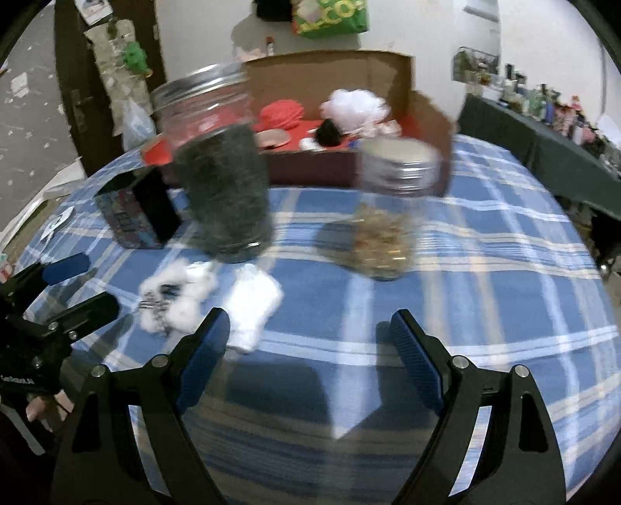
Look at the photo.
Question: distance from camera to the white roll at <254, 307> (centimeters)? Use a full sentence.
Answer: The white roll at <254, 307> has a depth from the camera of 12.8 centimetres.

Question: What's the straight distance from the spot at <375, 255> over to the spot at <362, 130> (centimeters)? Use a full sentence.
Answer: Between the spot at <375, 255> and the spot at <362, 130>, the distance is 22.9 centimetres.

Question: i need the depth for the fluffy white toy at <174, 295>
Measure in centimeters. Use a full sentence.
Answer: From where the picture was taken, the fluffy white toy at <174, 295> is about 13.4 centimetres away.

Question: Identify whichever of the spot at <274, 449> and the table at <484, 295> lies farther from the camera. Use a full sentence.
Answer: Ranking the spot at <274, 449> and the table at <484, 295> by depth, the farther comes out as the table at <484, 295>.

